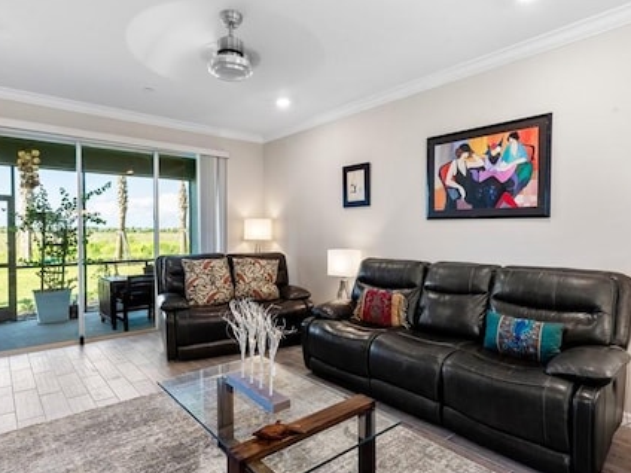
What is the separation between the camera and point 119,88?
3915 millimetres

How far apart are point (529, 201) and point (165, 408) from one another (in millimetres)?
3069

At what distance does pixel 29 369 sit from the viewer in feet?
11.9

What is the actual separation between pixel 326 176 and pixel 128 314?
9.74 feet

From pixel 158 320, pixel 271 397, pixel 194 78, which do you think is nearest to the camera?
pixel 271 397

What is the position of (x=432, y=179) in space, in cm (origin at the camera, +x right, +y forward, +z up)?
(108, 369, 52)

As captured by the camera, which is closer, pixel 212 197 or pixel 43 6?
pixel 43 6

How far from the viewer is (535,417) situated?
2030 millimetres

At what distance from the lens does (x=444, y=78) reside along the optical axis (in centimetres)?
358

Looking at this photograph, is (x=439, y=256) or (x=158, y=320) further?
(x=158, y=320)

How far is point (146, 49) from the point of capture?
10.2 feet

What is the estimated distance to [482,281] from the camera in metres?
3.00

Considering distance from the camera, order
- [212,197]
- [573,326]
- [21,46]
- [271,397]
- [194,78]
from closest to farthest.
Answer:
1. [271,397]
2. [573,326]
3. [21,46]
4. [194,78]
5. [212,197]

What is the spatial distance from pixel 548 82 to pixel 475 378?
2207 mm

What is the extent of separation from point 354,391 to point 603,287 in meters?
1.80

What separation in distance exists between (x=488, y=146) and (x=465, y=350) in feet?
5.55

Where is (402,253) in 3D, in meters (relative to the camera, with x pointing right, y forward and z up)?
(0.87, 3.98, -0.17)

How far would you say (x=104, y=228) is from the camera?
4733 mm

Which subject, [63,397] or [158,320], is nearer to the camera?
[63,397]

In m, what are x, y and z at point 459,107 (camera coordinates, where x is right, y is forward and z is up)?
(1.25, 3.51, 1.12)

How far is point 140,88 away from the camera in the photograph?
392cm

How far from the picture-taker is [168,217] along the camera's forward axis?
5.22 metres

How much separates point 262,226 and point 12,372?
3108 mm
